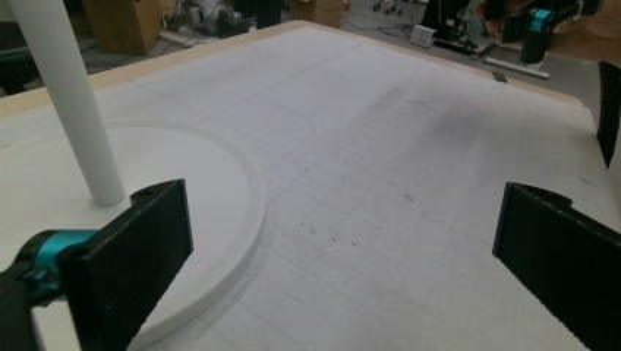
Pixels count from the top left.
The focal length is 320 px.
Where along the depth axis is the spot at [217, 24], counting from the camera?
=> 238 cm
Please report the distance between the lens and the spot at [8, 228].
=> 18 cm
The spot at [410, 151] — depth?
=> 33 cm
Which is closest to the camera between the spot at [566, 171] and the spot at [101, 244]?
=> the spot at [101, 244]
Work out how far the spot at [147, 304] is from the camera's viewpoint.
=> 8 cm
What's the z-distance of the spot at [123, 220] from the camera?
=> 7 cm
